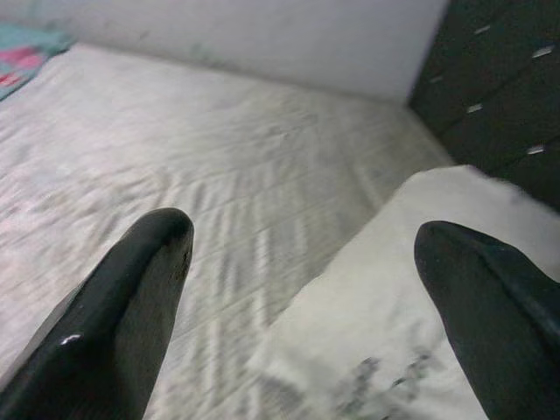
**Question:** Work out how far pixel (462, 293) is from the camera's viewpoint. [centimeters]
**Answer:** Roughly 8.1 centimeters from the viewpoint.

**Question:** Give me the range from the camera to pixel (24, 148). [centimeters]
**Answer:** Somewhere near 69.9 centimeters.

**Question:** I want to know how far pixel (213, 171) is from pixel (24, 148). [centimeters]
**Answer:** The distance is about 37.2 centimeters.

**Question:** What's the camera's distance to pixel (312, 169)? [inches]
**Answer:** Pixel (312, 169) sits about 33.7 inches away.

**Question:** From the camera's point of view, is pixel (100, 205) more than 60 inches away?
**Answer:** No.

